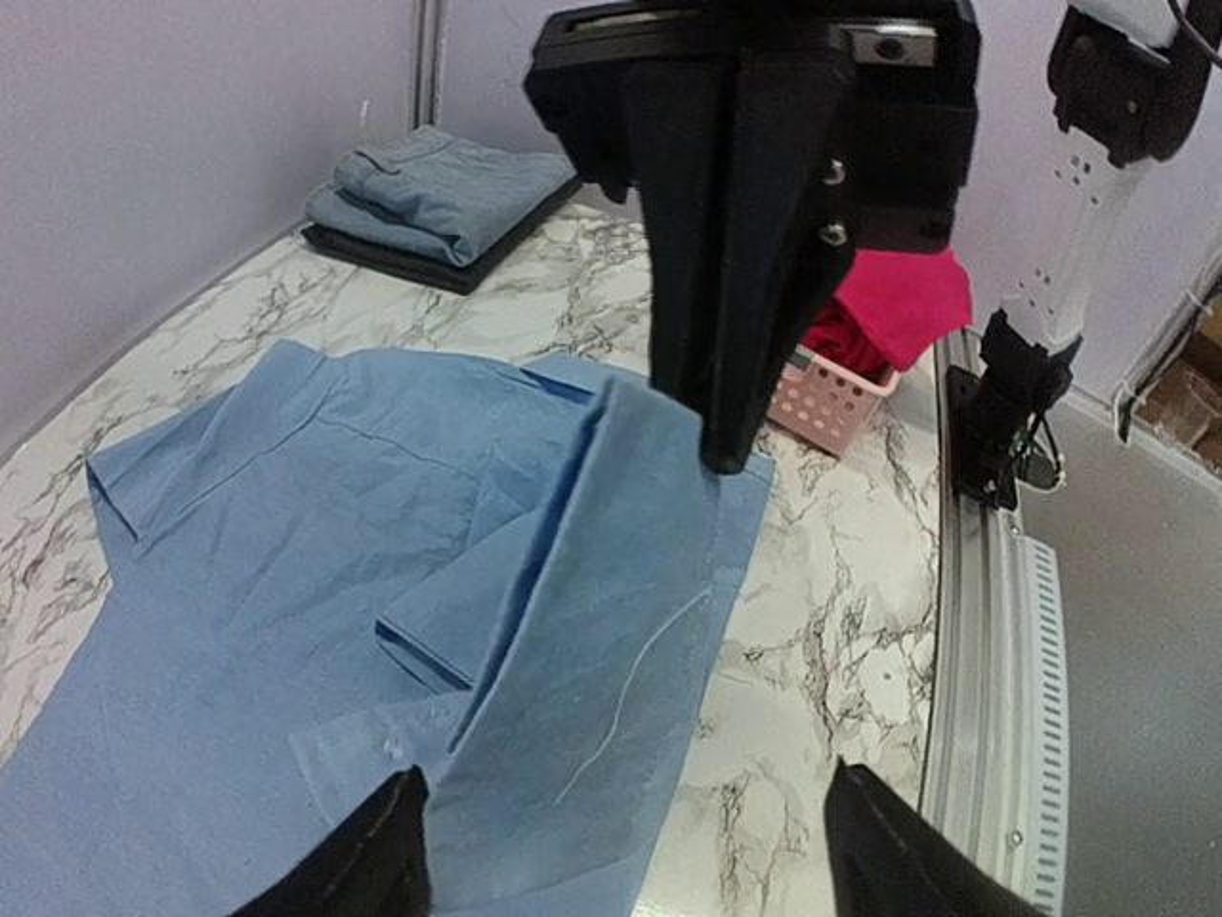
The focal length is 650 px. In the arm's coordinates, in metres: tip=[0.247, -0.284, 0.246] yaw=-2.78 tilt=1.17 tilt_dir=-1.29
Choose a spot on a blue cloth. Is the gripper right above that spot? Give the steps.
Blue cloth: pixel (231, 705)
Spot straight below the gripper: (545, 901)
Offset right in the picture: about -0.178 m
Offset up in the picture: about 0.080 m
Picture right, in the arm's axes = (cos(yaw), sin(yaw)) = (cos(-2.78), sin(-2.78)) = (-0.935, -0.354)
Picture up, in the arm's axes = (-sin(yaw), cos(yaw)) = (0.354, -0.935)
Move = offset right * picture right + offset up * picture up = -0.178 * (-0.935, -0.354) + 0.080 * (0.354, -0.935) = (0.195, -0.012) m
Target = tip + move = (0.247, -0.284) + (0.195, -0.012) = (0.442, -0.296) m
Length of the move = sqrt(0.195^2 + (-0.012)^2) = 0.195 m
Lined up (within 0.02 m)? 0.195 >= 0.02, so no
